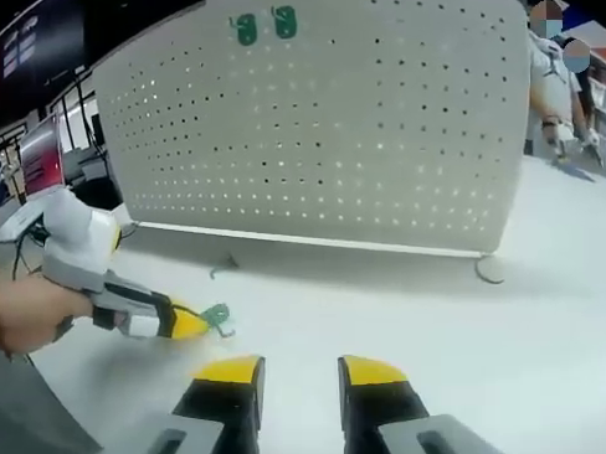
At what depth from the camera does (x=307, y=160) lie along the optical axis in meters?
0.333

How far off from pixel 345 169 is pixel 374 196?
52mm

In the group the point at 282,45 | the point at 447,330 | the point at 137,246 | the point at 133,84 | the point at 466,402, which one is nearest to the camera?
the point at 466,402

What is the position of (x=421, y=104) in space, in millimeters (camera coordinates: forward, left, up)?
(254, -135, 140)

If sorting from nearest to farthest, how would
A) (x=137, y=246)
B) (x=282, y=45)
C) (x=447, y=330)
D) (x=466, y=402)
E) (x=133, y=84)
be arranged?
(x=466, y=402)
(x=447, y=330)
(x=282, y=45)
(x=133, y=84)
(x=137, y=246)

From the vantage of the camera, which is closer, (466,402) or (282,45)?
(466,402)

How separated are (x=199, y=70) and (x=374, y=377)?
38.9 cm

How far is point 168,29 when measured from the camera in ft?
0.878

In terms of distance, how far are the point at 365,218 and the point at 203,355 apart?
26.7 cm

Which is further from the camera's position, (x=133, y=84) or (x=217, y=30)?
(x=133, y=84)

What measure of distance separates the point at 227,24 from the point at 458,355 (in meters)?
0.468

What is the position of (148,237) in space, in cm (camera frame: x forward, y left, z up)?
(46.2, 31.0, -2.0)

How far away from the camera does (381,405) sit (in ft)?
0.220

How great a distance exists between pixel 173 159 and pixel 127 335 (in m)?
0.304

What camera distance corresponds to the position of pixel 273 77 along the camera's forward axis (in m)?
0.284

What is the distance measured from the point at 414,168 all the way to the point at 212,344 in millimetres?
310

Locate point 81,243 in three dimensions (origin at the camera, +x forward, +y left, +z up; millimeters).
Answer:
(151, 174, -12)

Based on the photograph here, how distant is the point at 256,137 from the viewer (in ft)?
1.094

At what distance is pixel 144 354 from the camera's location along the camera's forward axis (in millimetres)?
234

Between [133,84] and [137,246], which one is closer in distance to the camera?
[133,84]

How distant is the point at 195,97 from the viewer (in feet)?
1.055

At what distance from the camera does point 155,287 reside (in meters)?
0.335

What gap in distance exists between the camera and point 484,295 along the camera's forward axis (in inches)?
10.50
